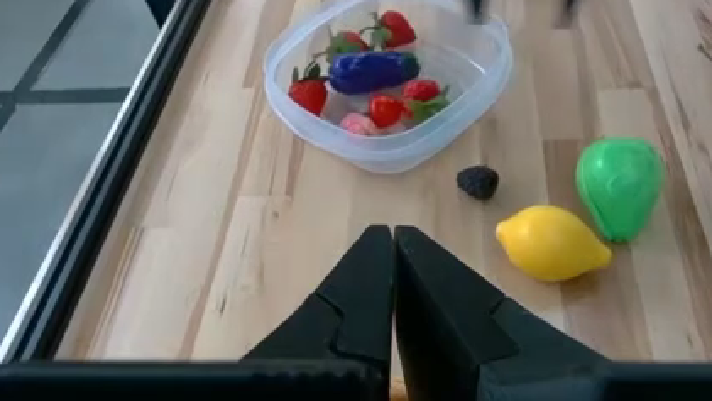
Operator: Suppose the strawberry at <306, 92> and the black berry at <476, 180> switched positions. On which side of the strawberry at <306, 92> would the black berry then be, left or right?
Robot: left
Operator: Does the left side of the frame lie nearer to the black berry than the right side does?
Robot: no
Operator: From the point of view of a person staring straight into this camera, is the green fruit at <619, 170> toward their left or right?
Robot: left
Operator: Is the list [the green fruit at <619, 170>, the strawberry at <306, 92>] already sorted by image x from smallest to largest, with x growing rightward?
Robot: no
